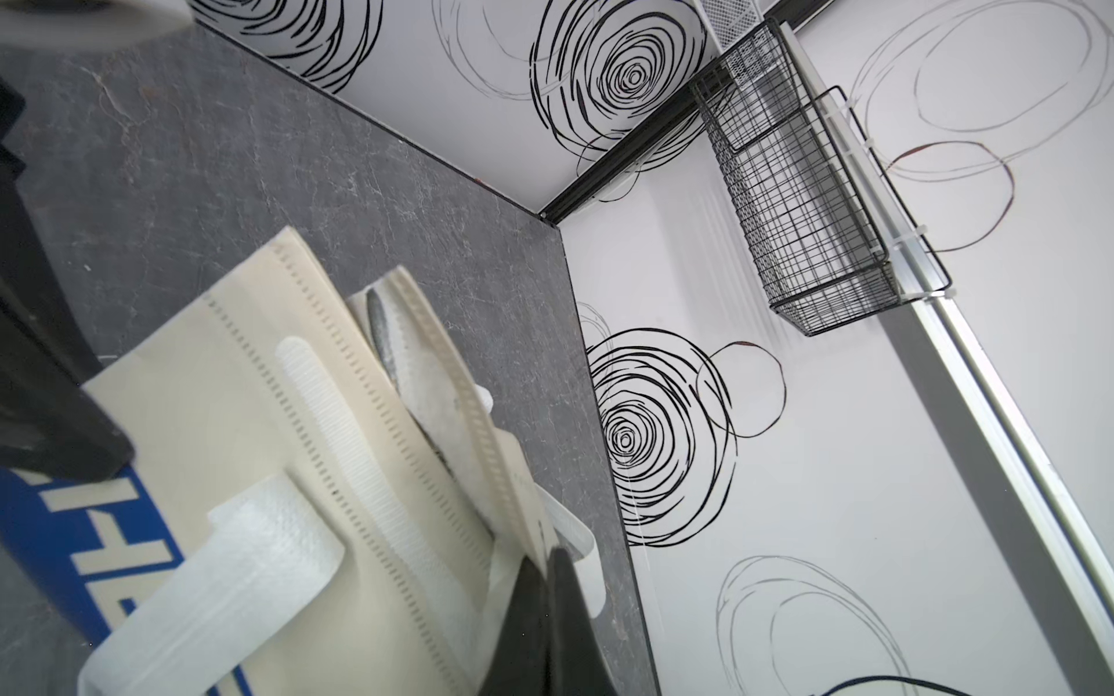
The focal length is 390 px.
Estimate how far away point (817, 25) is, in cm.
53.2
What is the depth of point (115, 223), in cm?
27.6
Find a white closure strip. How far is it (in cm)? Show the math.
Pixel: (264, 564)
Opposite edges: (172, 574), (246, 657)
Size in pixels = sqrt((246 - 172)**2 + (657 - 574)**2) = 111 px
Physical size ~ 2.6 cm
Depth = focal length * physical size / size in pixels = 390 * 2.6 / 111 = 9.1 cm
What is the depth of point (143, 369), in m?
0.104
